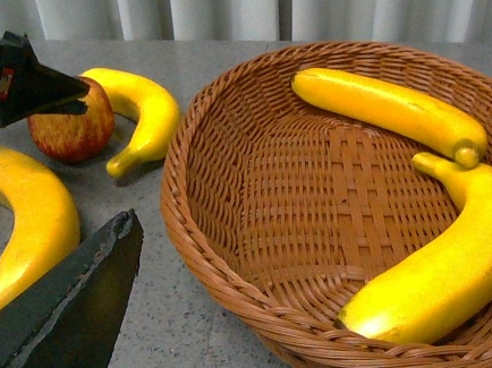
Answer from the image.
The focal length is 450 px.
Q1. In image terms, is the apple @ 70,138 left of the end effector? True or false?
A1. True

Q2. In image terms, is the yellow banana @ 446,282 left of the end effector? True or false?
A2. False

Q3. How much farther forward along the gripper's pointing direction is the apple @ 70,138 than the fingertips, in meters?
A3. Only counting the approach direction, the apple @ 70,138 is forward of the fingertip plane by 0.24 meters.

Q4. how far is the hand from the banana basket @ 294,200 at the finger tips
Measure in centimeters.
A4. From the end effector fingertips to the banana basket @ 294,200 it is 23 centimeters.

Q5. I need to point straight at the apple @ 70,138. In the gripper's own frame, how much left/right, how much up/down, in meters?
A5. The alignment correction needed for the apple @ 70,138 in gripper coordinates is 0.18 meters to the left and 0.13 meters down.

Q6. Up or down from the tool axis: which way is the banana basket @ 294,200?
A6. For pointing at the banana basket @ 294,200, the required vertical shift in the end effector's frame is down.

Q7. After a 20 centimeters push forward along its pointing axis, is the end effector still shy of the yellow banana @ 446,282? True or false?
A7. False

